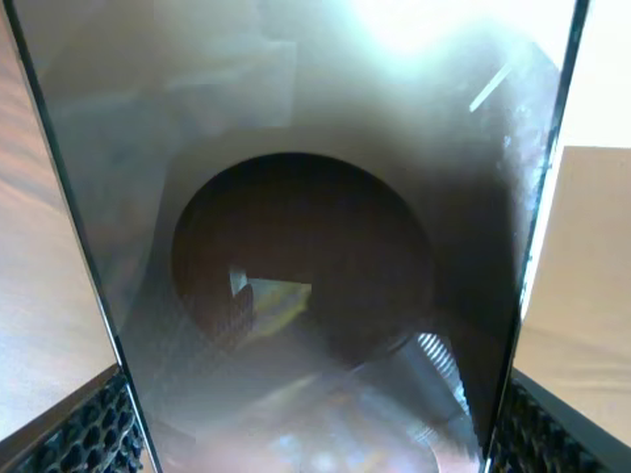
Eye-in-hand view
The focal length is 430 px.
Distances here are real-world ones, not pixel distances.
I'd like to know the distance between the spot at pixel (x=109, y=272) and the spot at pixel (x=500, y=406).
About 3.2 in apart.

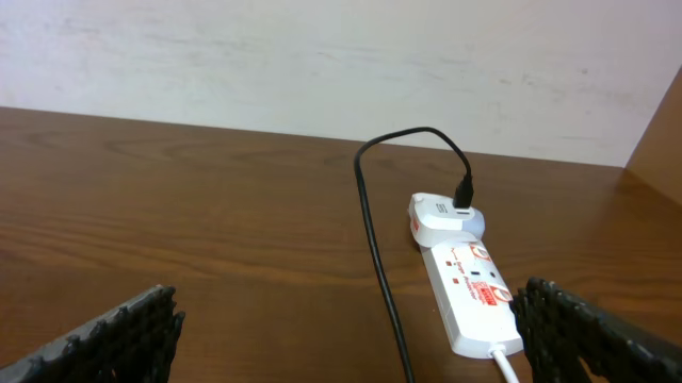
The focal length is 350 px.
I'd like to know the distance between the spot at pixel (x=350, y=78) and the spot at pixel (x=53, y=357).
About 22.0 in apart.

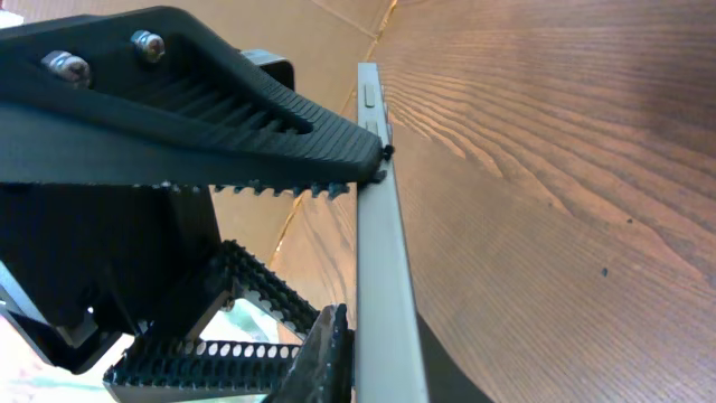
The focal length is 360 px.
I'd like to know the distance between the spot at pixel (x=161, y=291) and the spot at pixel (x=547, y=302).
About 9.2 in apart.

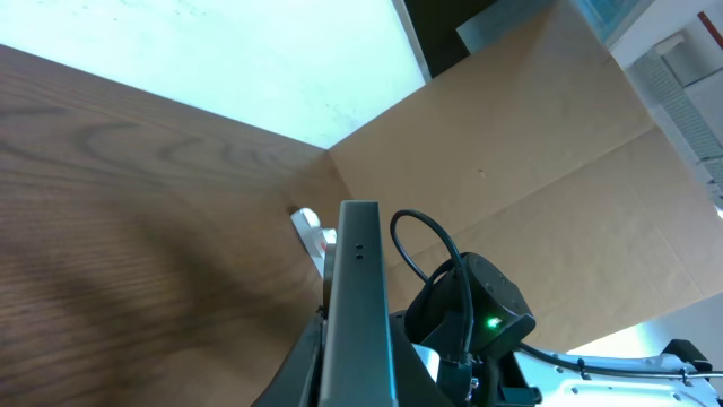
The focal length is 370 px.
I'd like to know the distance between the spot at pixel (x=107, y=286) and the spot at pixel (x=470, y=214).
About 33.9 in apart.

